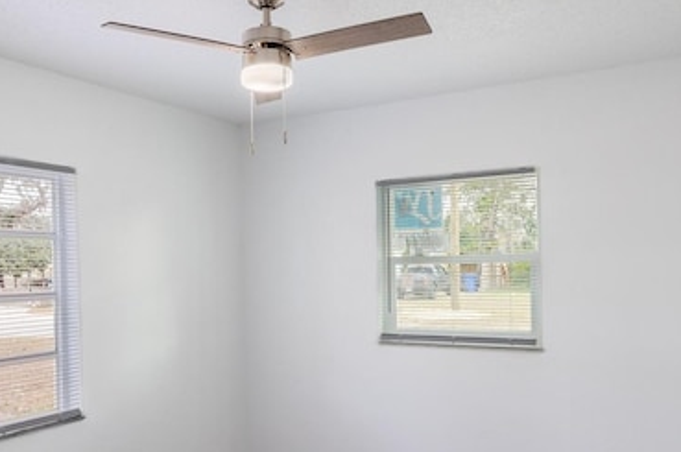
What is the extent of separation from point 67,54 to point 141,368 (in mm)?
1813

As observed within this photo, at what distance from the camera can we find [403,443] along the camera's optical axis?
4.12 meters

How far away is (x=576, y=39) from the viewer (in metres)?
3.30

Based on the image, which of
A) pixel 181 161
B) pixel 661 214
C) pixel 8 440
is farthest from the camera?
pixel 181 161

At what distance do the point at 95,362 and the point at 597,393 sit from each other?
8.96 feet

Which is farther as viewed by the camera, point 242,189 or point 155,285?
point 242,189

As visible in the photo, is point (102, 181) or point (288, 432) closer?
point (102, 181)

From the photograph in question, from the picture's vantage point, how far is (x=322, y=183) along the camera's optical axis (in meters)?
4.49

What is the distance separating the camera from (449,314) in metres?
4.13

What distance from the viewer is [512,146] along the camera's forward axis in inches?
156

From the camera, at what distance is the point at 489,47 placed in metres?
3.33

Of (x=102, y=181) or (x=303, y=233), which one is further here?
(x=303, y=233)

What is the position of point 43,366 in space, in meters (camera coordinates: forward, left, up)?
(3.24, 1.55, -0.73)

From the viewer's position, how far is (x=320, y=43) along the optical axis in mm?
2378

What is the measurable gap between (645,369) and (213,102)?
287 cm

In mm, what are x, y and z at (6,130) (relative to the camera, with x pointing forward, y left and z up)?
(3106, 1628, 470)

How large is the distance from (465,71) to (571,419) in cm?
197

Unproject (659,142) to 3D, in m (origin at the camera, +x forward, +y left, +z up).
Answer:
(3.62, -1.59, 0.40)

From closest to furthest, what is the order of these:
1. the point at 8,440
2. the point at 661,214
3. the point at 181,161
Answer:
the point at 8,440 → the point at 661,214 → the point at 181,161

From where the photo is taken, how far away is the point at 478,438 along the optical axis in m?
3.91

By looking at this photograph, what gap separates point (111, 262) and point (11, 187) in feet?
2.39

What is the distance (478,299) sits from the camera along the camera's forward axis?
4051 millimetres

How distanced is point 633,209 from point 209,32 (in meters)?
2.33
